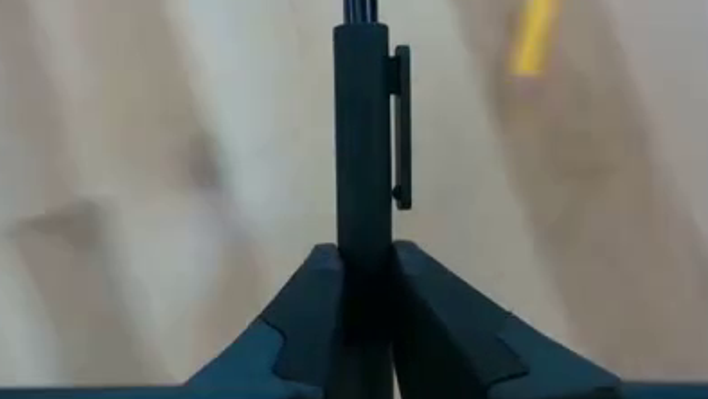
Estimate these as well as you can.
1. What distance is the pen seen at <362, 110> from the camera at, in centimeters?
Depth: 10.1 centimeters.
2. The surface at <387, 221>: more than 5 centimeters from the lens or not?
yes
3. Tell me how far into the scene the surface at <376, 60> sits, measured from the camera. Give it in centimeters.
About 10.1 centimeters from the camera.
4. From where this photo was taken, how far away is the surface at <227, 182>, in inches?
7.6 inches.
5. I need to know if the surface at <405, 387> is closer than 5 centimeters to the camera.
no
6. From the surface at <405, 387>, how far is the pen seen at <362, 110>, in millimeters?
Around 46 millimeters.
